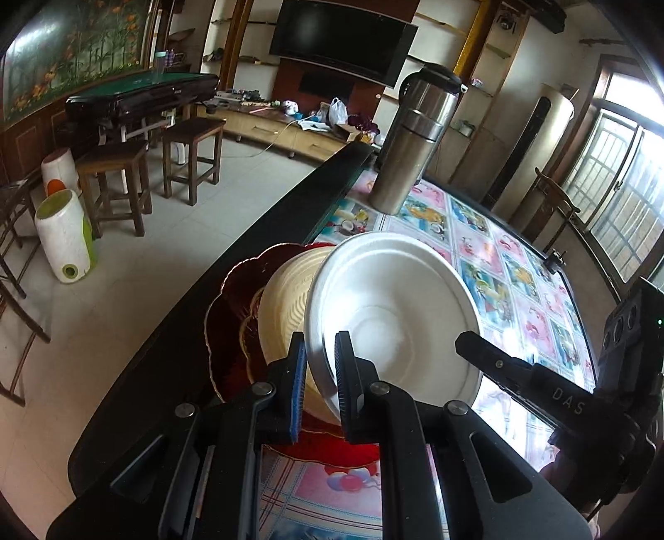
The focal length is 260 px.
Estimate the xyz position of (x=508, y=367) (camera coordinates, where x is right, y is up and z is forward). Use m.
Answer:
(0.107, -0.054, 0.108)

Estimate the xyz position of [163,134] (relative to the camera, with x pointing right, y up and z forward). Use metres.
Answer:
(-0.857, 0.760, 1.070)

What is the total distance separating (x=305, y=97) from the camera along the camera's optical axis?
2073 millimetres

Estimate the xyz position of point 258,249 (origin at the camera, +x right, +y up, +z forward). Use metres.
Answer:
(-0.069, 0.026, 0.285)

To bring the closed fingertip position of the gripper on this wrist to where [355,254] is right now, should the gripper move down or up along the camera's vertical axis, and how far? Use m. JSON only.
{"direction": "up", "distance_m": 0.045}

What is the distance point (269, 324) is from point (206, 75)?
182.4 cm

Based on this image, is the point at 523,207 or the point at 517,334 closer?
the point at 517,334

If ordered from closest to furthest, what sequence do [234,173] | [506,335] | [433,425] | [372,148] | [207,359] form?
[433,425] → [207,359] → [506,335] → [372,148] → [234,173]

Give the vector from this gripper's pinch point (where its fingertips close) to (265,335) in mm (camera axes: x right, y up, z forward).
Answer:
(-32, -3, 18)

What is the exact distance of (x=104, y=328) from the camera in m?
0.768

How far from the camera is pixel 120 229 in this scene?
110.0 centimetres

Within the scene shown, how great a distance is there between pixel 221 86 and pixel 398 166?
278.4 centimetres

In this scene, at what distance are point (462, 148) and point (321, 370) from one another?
2417mm

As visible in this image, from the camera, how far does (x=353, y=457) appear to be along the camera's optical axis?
0.131 metres

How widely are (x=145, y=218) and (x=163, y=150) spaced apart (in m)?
0.404

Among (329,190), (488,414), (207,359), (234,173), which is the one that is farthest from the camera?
(234,173)

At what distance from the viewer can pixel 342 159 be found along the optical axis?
54.2 cm

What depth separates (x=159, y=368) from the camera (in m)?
0.168

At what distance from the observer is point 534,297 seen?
1.364ft

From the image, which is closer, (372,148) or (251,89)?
(372,148)

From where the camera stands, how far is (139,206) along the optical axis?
102.5 cm

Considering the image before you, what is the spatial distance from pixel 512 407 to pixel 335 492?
0.251m

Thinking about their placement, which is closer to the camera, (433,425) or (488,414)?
(433,425)

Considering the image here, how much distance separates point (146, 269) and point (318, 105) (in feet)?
6.850

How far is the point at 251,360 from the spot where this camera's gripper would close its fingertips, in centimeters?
6.8

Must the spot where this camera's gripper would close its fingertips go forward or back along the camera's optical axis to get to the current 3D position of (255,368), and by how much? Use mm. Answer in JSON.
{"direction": "forward", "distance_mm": 38}

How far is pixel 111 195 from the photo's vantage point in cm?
117.0
